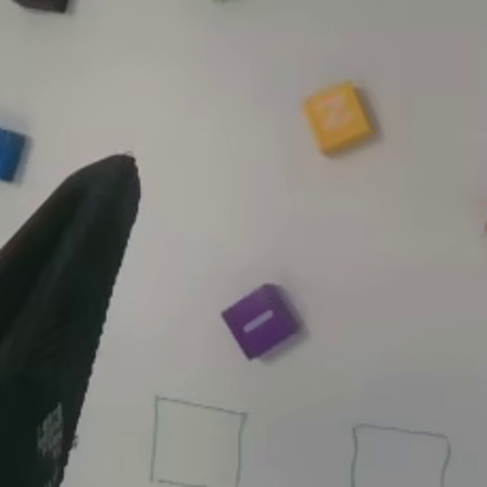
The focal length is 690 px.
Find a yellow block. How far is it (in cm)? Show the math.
Position in the image: (334, 109)
Endpoints: (327, 91), (349, 146)
Apparent size = √((349 − 327)² + (146 − 91)²) = 59 px
True size ≈ 3.2 cm
Distance from the camera = focal length × true size ÷ apparent size = 690 × 3.2 ÷ 59 = 37.4 cm
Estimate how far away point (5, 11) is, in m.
0.42
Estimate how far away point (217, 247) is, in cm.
38.4
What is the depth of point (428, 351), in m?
0.36
